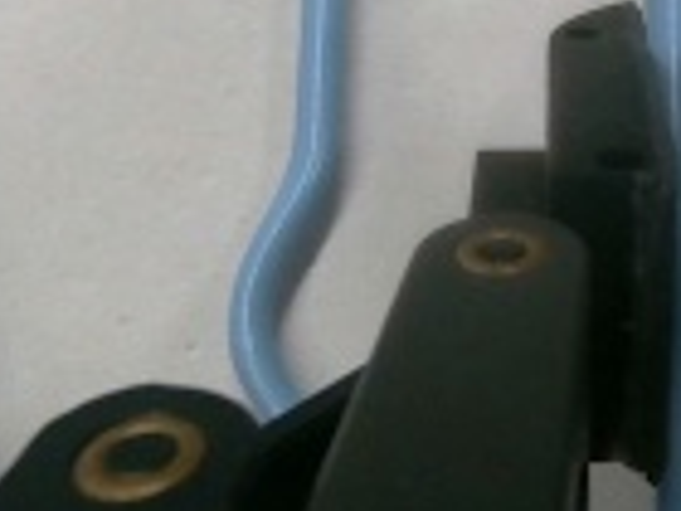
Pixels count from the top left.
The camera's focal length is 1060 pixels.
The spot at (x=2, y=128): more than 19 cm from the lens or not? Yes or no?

no

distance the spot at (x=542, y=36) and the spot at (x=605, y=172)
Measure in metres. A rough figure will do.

Around 0.05 m.

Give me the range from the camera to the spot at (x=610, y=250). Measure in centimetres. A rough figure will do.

About 8 cm from the camera.

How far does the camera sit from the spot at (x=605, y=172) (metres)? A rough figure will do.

0.07 m from the camera.

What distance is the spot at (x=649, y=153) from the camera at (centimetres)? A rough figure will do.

About 8 cm.

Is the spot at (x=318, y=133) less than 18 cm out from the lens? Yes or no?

yes

